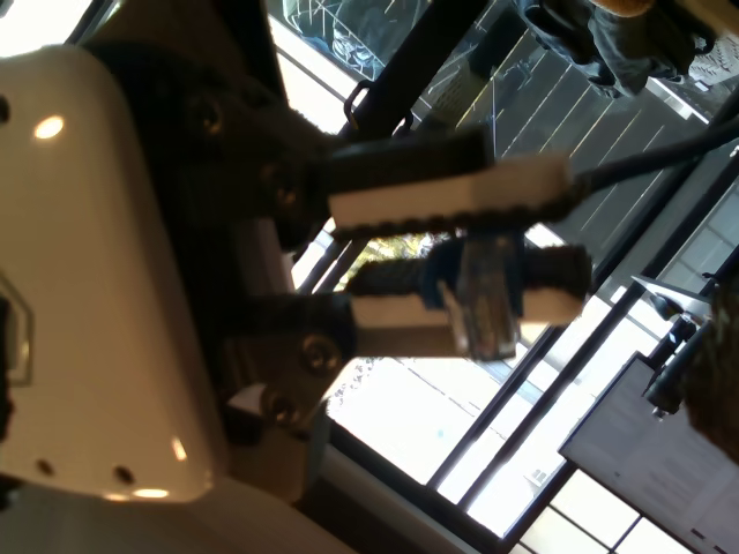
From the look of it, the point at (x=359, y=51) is 2.78 m from the camera.
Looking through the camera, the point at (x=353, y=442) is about 2.21 m away.
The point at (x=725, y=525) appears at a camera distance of 1.94 m.
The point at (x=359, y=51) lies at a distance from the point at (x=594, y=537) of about 1.97 m.
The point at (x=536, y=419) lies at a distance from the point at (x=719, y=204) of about 0.98 m.
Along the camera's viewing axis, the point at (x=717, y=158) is 2.43 m out.
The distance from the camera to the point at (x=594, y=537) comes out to 2.37 m.
